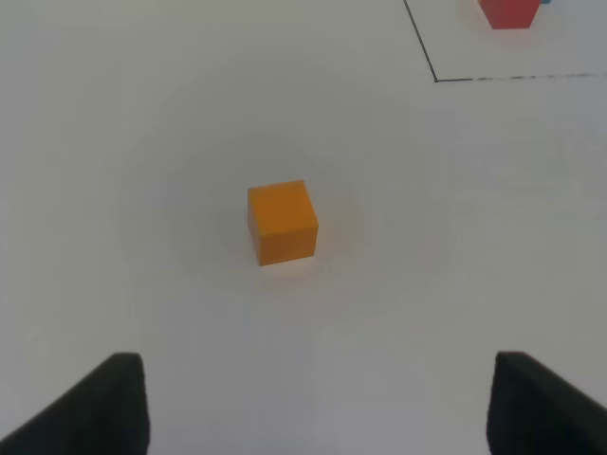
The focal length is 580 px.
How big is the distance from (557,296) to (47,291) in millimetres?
286

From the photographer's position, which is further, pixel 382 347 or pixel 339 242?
pixel 339 242

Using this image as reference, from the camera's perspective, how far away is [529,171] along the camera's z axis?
1.284 feet

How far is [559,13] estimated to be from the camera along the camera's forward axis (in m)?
0.498

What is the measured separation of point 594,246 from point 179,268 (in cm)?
25.1

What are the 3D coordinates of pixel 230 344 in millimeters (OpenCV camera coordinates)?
(-38, 63, 304)

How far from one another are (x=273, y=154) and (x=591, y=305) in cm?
21.3

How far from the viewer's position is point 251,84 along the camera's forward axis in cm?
41.9

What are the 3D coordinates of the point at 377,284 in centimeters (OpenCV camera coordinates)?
(4.3, 3.5, 33.1)

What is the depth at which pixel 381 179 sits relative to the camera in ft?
1.235

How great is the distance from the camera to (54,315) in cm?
30.7

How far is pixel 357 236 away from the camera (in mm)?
349

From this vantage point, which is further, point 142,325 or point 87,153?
point 87,153

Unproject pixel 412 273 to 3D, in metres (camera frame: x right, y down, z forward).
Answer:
(0.064, 0.029, 0.337)

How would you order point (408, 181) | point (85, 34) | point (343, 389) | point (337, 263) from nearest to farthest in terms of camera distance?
1. point (343, 389)
2. point (337, 263)
3. point (408, 181)
4. point (85, 34)

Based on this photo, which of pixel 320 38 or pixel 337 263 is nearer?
pixel 337 263

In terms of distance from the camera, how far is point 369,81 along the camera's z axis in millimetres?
430

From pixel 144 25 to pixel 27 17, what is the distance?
8.9 cm

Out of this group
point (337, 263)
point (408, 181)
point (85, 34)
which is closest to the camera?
point (337, 263)

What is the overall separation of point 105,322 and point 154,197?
8.5cm

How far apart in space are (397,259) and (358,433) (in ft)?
0.344

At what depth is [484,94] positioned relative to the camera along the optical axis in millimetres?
432

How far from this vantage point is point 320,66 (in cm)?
43.6
